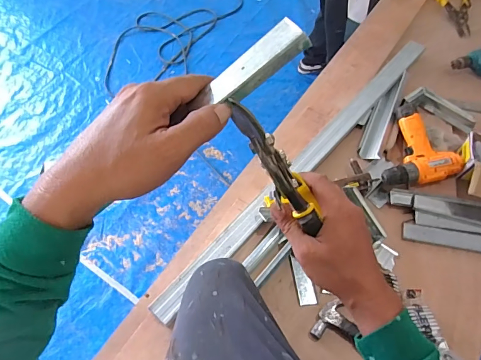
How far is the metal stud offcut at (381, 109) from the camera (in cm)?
97.8
